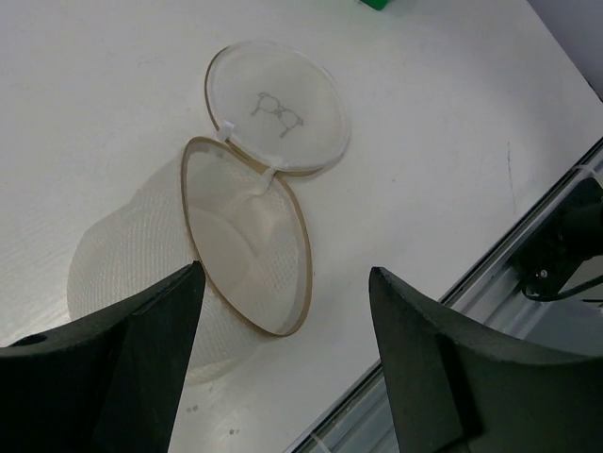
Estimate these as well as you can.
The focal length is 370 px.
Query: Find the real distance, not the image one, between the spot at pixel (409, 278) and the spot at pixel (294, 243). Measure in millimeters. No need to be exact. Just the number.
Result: 137
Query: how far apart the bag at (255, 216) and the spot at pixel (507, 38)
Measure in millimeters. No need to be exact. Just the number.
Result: 469
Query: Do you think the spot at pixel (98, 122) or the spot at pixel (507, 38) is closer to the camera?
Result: spot at pixel (98, 122)
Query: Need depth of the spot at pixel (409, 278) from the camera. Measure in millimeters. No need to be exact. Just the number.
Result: 408
